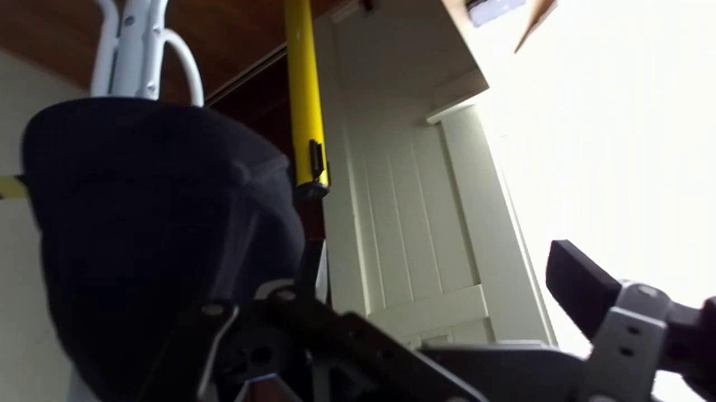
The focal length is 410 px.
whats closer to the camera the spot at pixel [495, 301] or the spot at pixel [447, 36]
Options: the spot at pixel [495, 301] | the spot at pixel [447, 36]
the spot at pixel [495, 301]
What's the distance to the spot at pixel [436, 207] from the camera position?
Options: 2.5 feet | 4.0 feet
4.0 feet
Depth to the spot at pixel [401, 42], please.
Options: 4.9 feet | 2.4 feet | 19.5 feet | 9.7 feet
4.9 feet
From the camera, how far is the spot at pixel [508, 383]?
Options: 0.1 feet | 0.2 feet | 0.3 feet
0.3 feet
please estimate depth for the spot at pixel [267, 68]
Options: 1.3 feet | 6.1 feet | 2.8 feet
6.1 feet
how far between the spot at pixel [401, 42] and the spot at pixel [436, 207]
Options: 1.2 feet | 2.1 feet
2.1 feet
